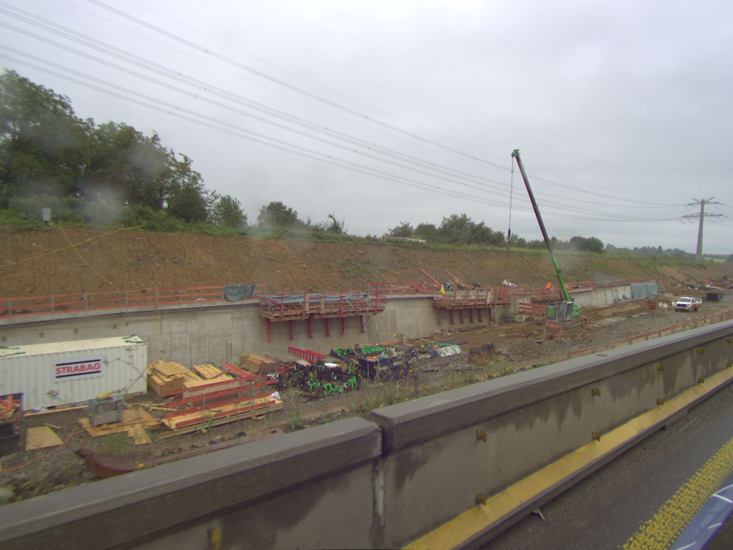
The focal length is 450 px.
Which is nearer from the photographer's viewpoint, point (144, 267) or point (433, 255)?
point (144, 267)

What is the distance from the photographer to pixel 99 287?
32.3m

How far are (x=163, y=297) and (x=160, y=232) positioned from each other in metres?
12.6

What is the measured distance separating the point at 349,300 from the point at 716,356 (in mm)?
34964

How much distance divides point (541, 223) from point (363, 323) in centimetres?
2053

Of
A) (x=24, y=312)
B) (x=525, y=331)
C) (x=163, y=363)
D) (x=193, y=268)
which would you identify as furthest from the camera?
(x=525, y=331)

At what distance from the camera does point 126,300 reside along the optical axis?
29124 millimetres

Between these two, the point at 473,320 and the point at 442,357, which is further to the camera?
the point at 473,320

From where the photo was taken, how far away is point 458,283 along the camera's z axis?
2210 inches

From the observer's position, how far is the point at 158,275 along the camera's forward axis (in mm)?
35708

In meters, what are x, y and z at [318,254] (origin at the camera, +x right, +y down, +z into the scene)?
(-5.18, -2.09, 48.72)

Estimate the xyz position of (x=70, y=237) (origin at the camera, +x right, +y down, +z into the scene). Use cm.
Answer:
(-2348, -284, 3585)

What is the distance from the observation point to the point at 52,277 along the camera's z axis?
31597 mm

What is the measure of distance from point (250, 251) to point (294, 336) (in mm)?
11328

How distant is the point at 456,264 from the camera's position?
61786mm

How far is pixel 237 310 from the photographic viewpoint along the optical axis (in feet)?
113

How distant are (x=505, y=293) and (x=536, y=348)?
25.3m

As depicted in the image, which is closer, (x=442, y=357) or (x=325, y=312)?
(x=442, y=357)

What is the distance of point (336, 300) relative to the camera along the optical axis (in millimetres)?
39517

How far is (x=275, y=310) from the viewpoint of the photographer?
35642mm

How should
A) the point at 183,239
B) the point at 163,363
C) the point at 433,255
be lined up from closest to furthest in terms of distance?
the point at 163,363 < the point at 183,239 < the point at 433,255

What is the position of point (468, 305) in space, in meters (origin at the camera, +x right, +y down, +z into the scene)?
(10.72, 3.14, 47.97)

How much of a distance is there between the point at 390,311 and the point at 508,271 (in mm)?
30212
